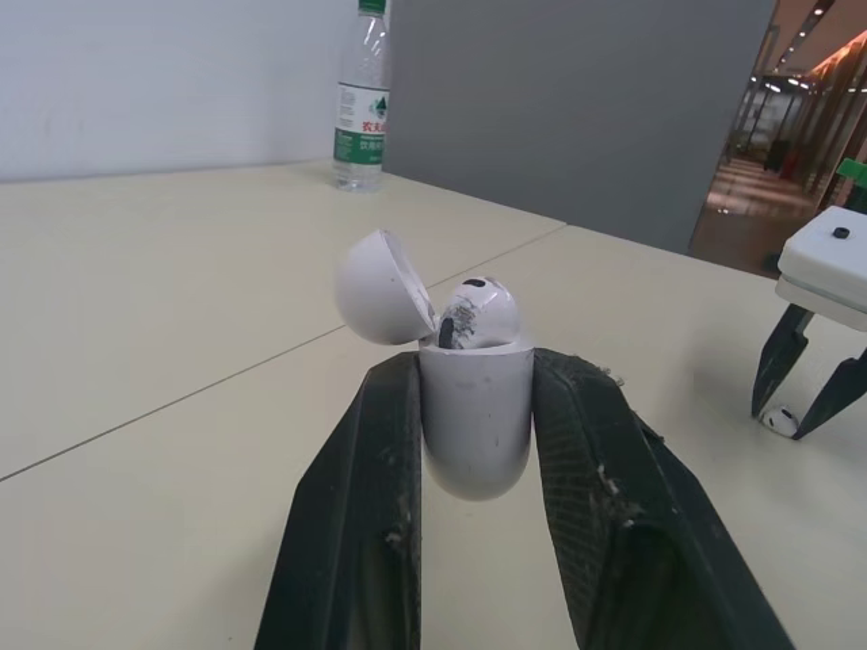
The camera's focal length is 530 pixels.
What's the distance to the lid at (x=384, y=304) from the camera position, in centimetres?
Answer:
It's 8.8 cm away.
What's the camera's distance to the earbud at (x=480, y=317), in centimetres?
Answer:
8.8 cm or so.
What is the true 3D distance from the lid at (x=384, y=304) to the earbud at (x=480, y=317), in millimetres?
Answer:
I get 16 mm.
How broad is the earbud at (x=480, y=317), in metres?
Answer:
About 0.013 m, judging by the image.
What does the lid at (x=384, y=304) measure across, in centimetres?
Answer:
1.4 cm or so.
